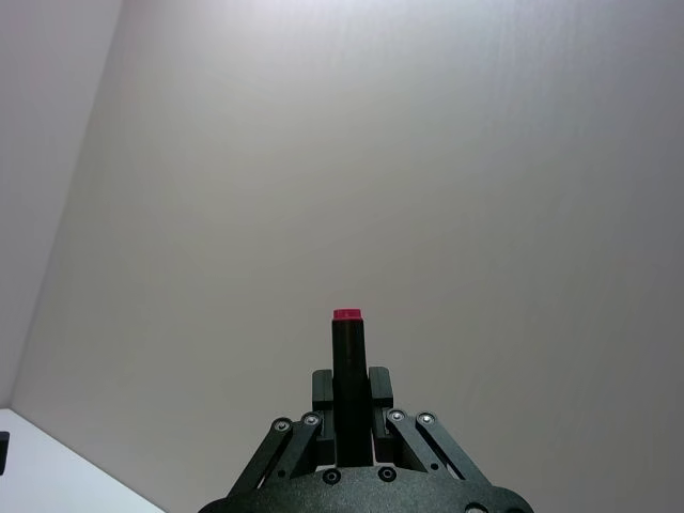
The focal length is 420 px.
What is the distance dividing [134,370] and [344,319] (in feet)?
1.809

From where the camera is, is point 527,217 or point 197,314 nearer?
point 527,217

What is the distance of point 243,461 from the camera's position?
19.41 inches

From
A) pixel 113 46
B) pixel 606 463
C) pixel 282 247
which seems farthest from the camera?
pixel 113 46

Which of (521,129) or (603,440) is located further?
(521,129)

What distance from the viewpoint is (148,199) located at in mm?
652

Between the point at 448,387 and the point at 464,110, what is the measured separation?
0.283 m

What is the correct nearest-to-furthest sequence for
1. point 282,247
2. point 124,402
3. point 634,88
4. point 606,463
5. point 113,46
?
point 606,463 → point 634,88 → point 282,247 → point 124,402 → point 113,46

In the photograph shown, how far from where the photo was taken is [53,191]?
27.21 inches

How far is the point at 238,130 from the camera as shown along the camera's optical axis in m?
0.585

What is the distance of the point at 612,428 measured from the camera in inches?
13.03

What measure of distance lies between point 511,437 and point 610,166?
25.4 cm

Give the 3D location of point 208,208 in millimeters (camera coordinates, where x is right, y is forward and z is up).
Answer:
(-182, 586, 67)

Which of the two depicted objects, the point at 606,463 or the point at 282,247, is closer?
the point at 606,463

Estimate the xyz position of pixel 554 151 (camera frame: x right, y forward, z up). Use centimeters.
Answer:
(20.1, 39.2, 9.9)

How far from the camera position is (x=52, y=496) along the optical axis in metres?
0.495

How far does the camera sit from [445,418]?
1.299ft

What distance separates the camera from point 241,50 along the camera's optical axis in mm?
614

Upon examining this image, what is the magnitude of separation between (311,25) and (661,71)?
40.2 cm

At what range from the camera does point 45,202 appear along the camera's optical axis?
2.242 feet

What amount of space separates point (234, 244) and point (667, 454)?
1.584ft

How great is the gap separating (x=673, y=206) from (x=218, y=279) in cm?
48.9

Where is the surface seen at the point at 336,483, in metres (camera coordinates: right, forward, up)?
(-0.001, 0.098, -0.053)
